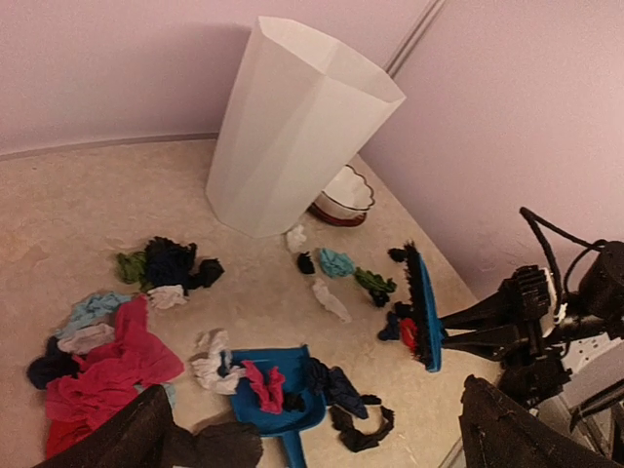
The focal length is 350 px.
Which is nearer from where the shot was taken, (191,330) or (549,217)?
(191,330)

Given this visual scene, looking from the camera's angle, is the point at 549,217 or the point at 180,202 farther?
the point at 549,217

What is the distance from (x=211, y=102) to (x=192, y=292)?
0.379 meters

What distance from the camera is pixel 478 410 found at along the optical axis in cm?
8.4

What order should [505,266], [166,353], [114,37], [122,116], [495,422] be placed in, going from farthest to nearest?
[505,266] > [122,116] > [114,37] > [166,353] > [495,422]

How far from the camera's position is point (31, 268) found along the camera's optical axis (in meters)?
0.321

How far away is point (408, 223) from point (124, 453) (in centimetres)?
78.6

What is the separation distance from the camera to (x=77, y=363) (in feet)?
0.898

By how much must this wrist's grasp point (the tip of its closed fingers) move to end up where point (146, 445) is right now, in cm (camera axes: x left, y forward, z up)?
(4.9, -1.6, -0.9)

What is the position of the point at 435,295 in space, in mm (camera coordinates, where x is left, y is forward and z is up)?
(-251, 668, -126)

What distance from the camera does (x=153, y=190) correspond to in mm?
496

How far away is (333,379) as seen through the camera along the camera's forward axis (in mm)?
420

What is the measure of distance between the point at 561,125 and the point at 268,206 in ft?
2.104

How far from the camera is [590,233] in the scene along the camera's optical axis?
1.917 feet

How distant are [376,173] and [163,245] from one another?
27.20 inches

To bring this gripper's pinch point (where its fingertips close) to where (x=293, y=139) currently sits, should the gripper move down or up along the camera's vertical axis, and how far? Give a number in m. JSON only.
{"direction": "up", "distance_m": 0.160}

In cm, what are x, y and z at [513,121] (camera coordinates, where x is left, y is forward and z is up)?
(-45.6, 66.4, 25.7)

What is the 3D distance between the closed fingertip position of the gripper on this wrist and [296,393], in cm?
33.4

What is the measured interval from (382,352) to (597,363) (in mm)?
593

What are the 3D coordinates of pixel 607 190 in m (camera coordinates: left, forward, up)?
(-0.625, 0.537, 0.093)

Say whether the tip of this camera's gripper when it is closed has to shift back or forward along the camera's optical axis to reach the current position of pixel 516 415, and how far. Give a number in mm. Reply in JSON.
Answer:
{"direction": "back", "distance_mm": 26}

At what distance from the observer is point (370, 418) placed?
0.420m

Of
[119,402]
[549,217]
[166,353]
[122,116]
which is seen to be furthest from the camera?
[549,217]

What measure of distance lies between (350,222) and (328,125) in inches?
11.97

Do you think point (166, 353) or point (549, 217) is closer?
point (166, 353)

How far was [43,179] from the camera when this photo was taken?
0.398 metres

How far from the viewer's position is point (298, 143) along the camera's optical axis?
39.2 cm
